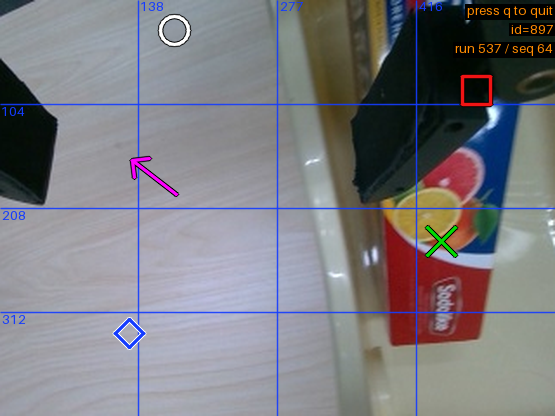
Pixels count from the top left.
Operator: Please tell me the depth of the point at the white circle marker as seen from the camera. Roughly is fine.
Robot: 0.30 meters or so.
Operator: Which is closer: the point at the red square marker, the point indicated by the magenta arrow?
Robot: The point at the red square marker, it seems.
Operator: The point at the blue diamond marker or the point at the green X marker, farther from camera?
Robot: The point at the blue diamond marker is more distant.
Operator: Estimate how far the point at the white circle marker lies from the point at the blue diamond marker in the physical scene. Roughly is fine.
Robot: 0.26 meters
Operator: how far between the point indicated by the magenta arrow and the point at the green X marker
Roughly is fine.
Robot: ~0.25 meters
